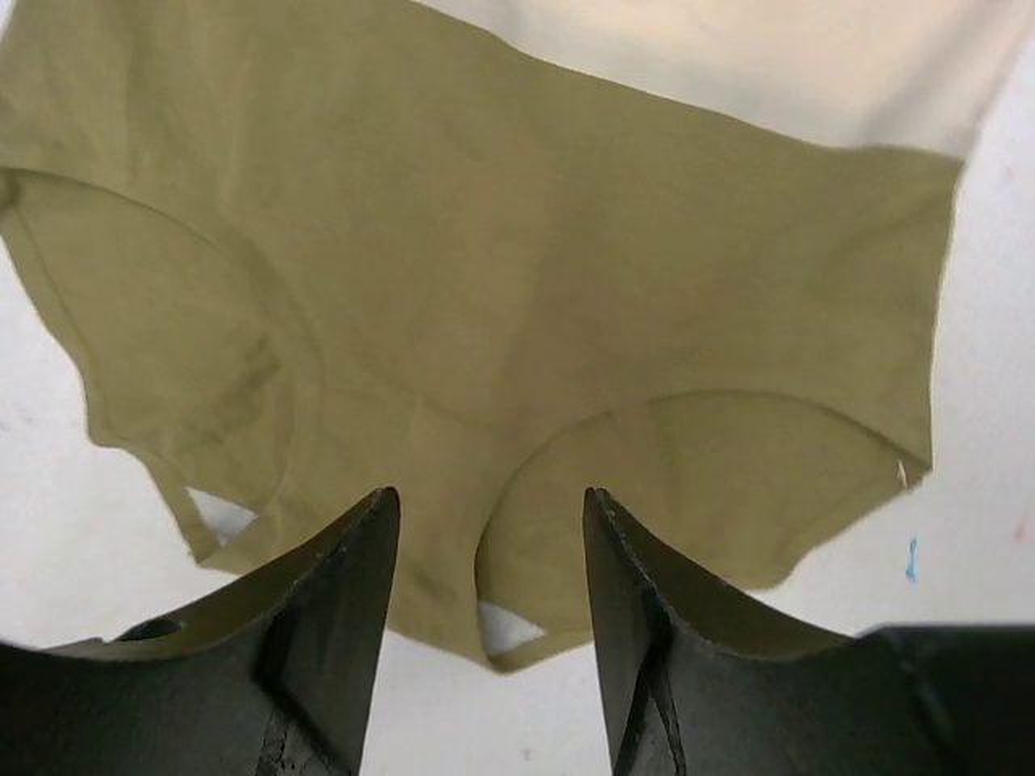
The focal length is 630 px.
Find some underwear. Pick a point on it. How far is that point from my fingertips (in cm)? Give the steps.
Where the fingertips would meet: at (493, 497), depth ≈ 14.8 cm
Underwear: at (490, 259), depth ≈ 20.8 cm
Ahead = object depth - fingertip depth = 20.8 - 14.8 = 6.0 cm
Right of the fingertips ≈ -0.4 cm
Down from the fingertips ≈ -6.8 cm
Total distance = √(ahead² + right² + down²) = √(6.0² + (-0.4)² + (-6.8)²) = 9.1 cm
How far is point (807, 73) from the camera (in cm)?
19.3
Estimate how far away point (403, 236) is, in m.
0.21
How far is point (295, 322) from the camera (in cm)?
21.7
